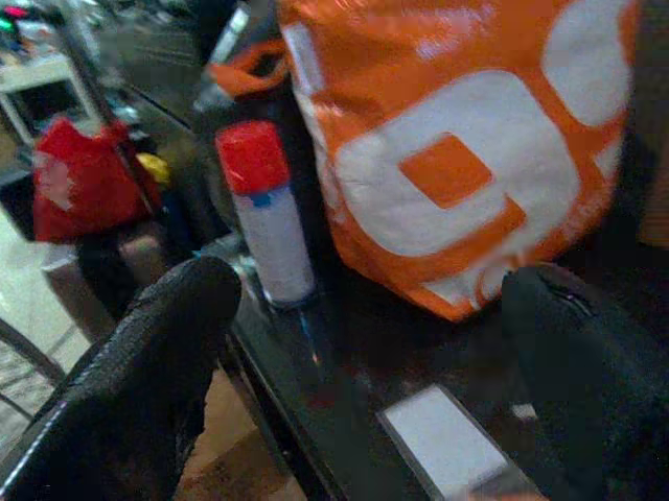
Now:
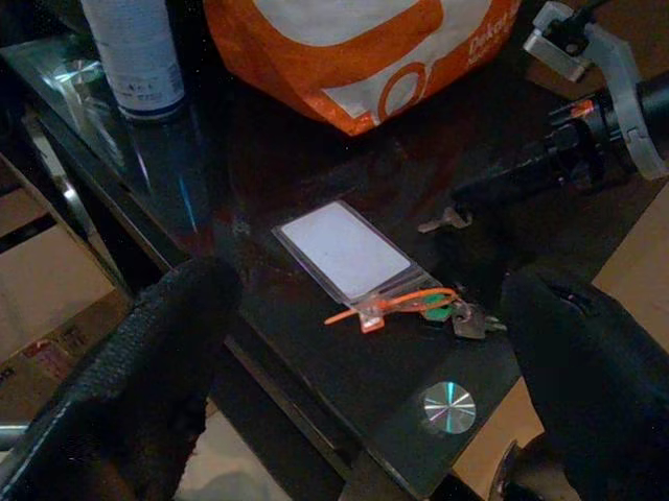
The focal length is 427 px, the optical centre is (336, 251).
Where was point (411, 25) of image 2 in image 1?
[494, 229]
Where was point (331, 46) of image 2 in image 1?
[425, 255]
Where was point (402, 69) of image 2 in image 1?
[493, 260]
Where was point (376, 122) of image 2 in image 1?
[476, 307]
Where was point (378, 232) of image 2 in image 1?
[475, 421]
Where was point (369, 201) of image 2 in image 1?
[468, 386]
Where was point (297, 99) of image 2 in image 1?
[401, 292]
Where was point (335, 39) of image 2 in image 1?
[426, 250]
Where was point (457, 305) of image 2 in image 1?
out of view
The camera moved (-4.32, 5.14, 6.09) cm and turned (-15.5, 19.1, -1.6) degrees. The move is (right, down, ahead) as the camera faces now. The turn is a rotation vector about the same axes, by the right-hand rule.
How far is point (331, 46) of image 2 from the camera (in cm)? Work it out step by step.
Same point in image 1: (425, 255)
Lens distortion: small
With the camera's turn undone = (425, 255) rotated by (15.5, -19.1, 1.6) degrees = (282, 137)
Parallax in y = 137 - 46 = 91 px
Pixels from centre = 137 - 251 = -114 px
Depth = (focal length × move down - pixels from centre × move ahead) / parallax = (427 × 5.14 - (-114) × 6.09) / 91 = (2194.78 - (-694.26)) / 91 = 2889.04 / 91 = 31.7 cm
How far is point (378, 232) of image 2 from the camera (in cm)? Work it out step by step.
Same point in image 1: (475, 421)
Lens distortion: small
With the camera's turn undone = (475, 421) rotated by (15.5, -19.1, 1.6) degrees = (321, 293)
Parallax in y = 293 - 232 = 61 px
Pixels from centre = 293 - 251 = 42 px
Depth = (focal length × move down - pixels from centre × move ahead) / parallax = (427 × 5.14 - 42 × 6.09) / 61 = (2194.78 - 255.78) / 61 = 1939 / 61 = 31.8 cm
